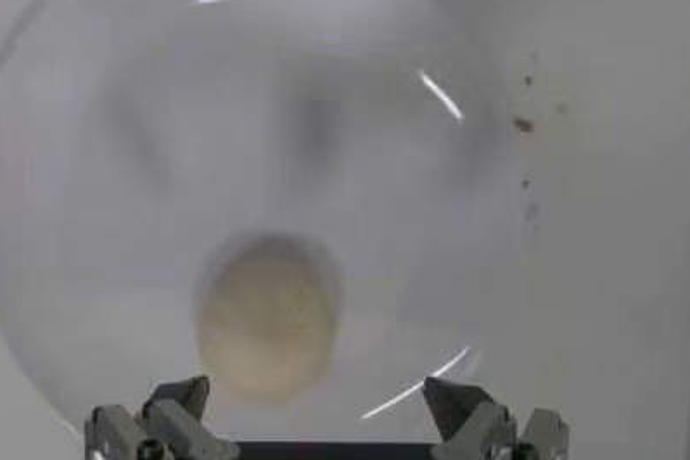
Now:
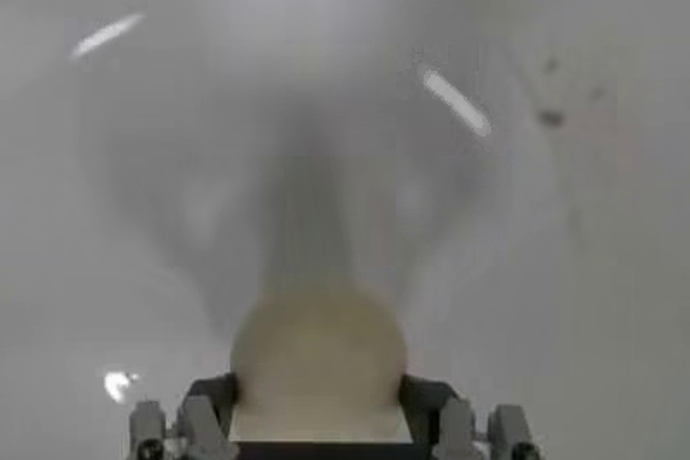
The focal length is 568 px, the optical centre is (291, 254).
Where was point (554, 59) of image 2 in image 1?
[529, 75]
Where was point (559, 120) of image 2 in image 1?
[529, 127]
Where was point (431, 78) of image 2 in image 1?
[424, 79]
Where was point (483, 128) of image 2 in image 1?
[463, 126]
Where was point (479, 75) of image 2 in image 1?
[465, 81]
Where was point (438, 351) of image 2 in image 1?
[405, 310]
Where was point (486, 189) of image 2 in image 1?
[460, 178]
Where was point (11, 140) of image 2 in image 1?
[66, 90]
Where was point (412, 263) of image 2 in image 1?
[391, 233]
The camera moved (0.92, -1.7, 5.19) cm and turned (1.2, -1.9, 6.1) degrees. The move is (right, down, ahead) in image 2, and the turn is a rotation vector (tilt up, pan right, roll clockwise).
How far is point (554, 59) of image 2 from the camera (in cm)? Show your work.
Match in image 1: (529, 75)
Lens distortion: small
With the camera's turn undone = (529, 75) rotated by (-1.2, 1.9, -6.1) degrees = (530, 60)
Disparity in x = 530 - 554 = -24 px
Pixels from centre = 530 - 291 = 239 px
Depth = (focal length * move right - pixels from centre * move ahead) / disparity = (568 * 0.92 - 239 * 5.19) / (-24) = (522.56 - 1240.41) / (-24) = -717.85 / (-24) = 29.9 cm
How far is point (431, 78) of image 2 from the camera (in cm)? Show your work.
Match in image 1: (424, 79)
Lens distortion: small
With the camera's turn undone = (424, 79) rotated by (-1.2, 1.9, -6.1) degrees = (424, 76)
Disparity in x = 424 - 431 = -7 px, too small to triangulate
Depth by eye ~ 28.4 cm
